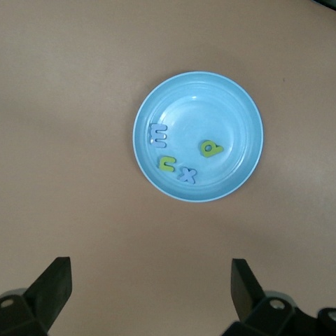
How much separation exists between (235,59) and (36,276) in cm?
51.0

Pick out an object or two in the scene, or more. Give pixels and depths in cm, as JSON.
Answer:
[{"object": "blue plate", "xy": [246, 111], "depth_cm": 41.6}]

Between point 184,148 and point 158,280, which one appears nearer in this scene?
point 184,148

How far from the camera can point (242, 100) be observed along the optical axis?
0.411 meters

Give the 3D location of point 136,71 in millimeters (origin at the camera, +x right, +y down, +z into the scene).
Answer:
(-49, -154, 431)

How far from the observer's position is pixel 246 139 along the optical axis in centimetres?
42.7

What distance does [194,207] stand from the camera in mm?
459

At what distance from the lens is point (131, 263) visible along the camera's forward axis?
479mm

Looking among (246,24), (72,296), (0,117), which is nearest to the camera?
(246,24)

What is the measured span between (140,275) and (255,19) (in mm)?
464

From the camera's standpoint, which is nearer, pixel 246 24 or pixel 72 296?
pixel 246 24

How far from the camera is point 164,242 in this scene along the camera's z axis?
0.471m

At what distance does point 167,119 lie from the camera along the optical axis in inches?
17.07

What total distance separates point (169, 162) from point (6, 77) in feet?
0.981

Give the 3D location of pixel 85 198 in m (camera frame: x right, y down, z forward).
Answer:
(-0.142, 0.052, 0.465)

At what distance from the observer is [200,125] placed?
1.423 feet

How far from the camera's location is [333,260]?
0.464 m

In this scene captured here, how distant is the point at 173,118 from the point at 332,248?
35.2cm
